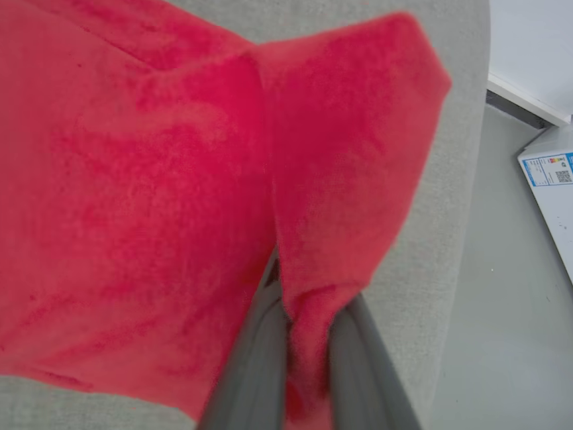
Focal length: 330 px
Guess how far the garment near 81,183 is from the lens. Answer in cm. 13.1 centimeters.
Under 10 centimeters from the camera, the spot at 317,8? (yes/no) No.
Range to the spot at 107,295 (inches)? 5.3 inches.
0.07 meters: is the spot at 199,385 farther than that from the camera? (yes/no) Yes.
